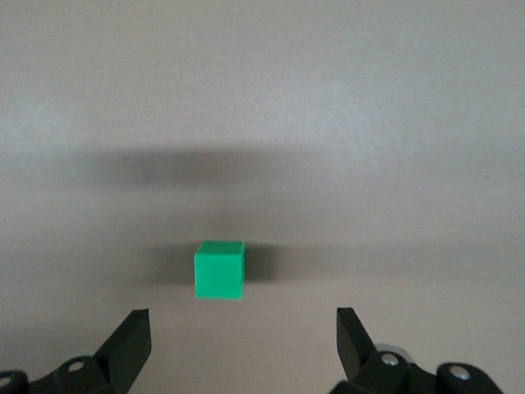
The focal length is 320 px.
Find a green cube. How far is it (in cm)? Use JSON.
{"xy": [219, 270], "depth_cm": 23.0}
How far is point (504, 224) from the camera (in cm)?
26.0
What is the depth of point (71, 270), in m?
0.27
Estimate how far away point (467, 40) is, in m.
0.23
